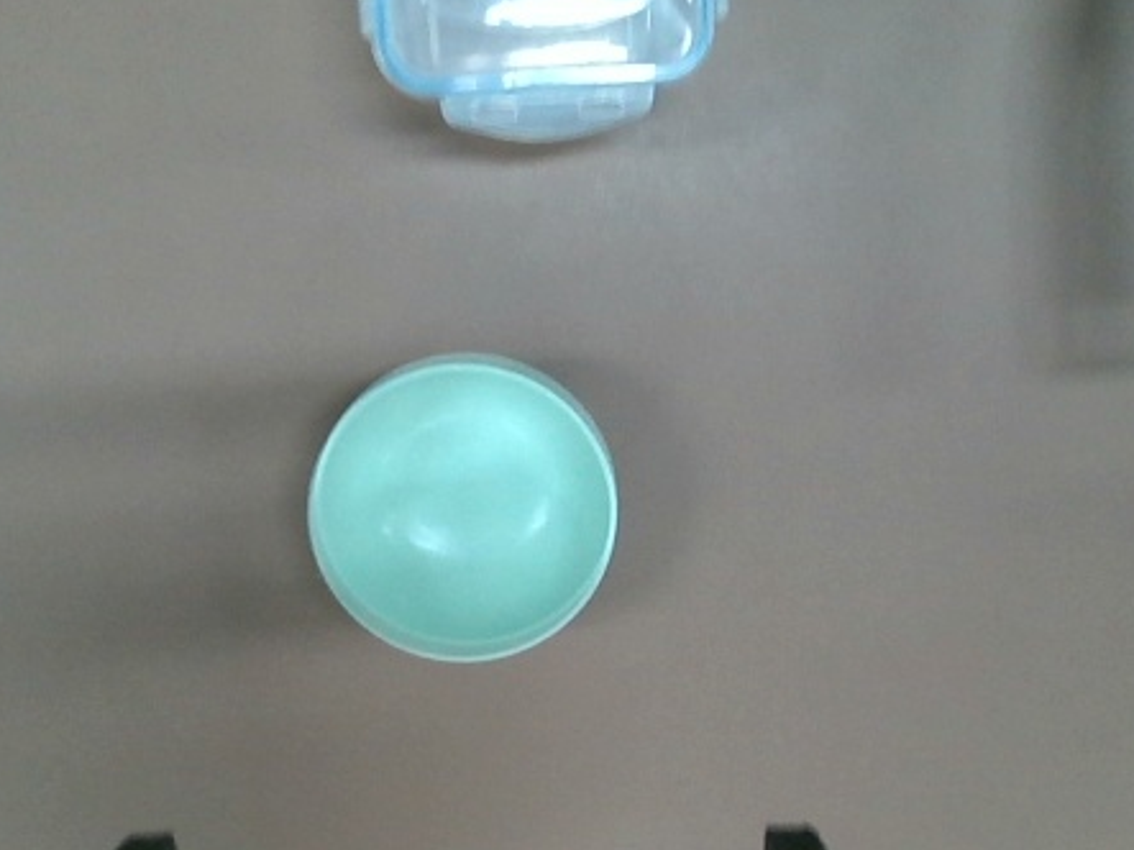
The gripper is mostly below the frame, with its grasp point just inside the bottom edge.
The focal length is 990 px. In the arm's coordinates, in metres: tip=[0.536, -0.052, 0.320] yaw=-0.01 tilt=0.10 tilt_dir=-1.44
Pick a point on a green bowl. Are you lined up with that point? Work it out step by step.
Green bowl: pixel (462, 485)
Where the gripper would land: (499, 476)
Gap right in the picture ≈ -0.018 m
Gap up in the picture ≈ -0.004 m
Picture right, in the arm's axes = (cos(yaw), sin(yaw)) = (cos(-0.01), sin(-0.01)) = (1.000, -0.010)
Picture up, in the arm's axes = (-sin(yaw), cos(yaw)) = (0.010, 1.000)
Move = gap right × picture right + gap up × picture up = -0.018 × (1.000, -0.010) + (-0.004) × (0.010, 1.000) = (-0.018, -0.004) m
New position = tip + move = (0.536, -0.052) + (-0.018, -0.004) = (0.518, -0.056) m
Length of the move = √((-0.018)² + (-0.004)²) = 0.018 m
Lined up (within 0.02 m)? 0.018 < 0.02, so yes
